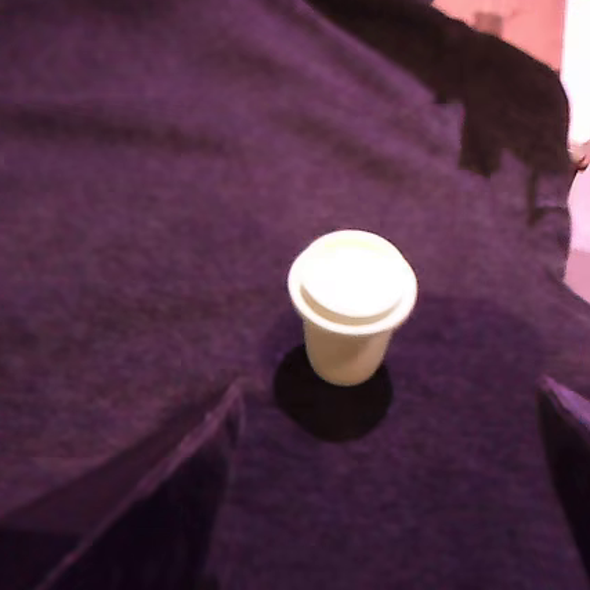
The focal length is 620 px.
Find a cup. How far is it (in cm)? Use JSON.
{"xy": [350, 279], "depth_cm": 17.5}
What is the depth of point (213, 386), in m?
0.192
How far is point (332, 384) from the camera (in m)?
0.198
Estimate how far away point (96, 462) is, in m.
0.173
